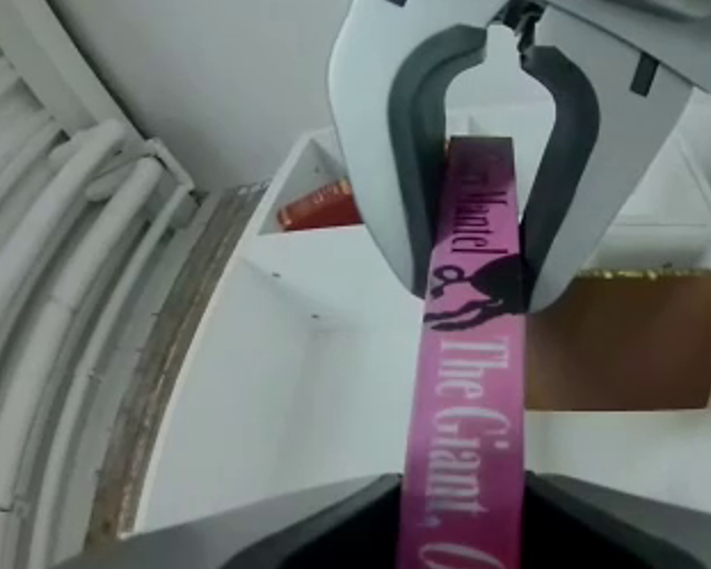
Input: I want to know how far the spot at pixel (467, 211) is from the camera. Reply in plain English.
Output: Seen from the camera, the spot at pixel (467, 211) lies at a depth of 117 mm.
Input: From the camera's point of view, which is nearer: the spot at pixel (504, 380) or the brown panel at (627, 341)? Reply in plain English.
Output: Between the brown panel at (627, 341) and the spot at pixel (504, 380), the nearer to the camera turns out to be the spot at pixel (504, 380).
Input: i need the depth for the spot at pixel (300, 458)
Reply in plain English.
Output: From the lens, the spot at pixel (300, 458) is about 561 mm away.
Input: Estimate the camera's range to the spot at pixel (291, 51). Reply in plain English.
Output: The spot at pixel (291, 51) lies at roughly 835 mm from the camera.
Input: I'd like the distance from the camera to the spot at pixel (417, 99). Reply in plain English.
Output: In camera coordinates, the spot at pixel (417, 99) has a depth of 99 mm.
